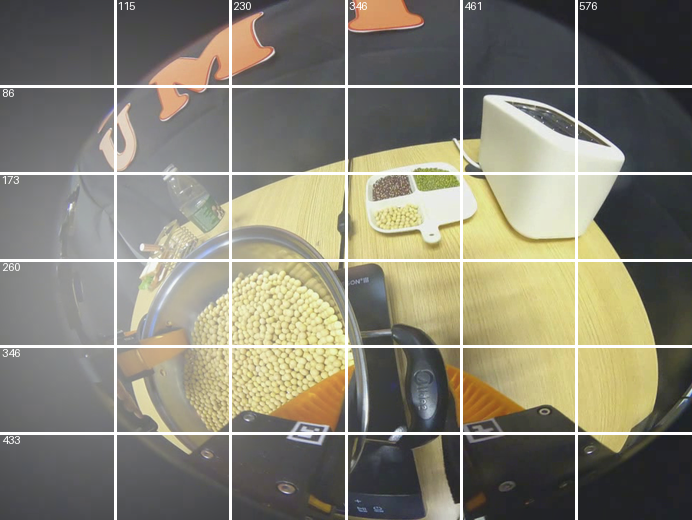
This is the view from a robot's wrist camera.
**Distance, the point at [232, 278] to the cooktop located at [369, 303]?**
about 15.4 cm

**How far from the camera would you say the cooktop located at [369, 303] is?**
about 17.8 cm

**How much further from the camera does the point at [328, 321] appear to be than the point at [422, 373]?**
about 8.1 cm

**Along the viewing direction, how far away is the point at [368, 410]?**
about 8.9 cm

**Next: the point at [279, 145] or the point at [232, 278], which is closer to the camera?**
the point at [232, 278]

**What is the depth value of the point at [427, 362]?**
about 10.1 cm

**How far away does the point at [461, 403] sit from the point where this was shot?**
about 7.6 cm

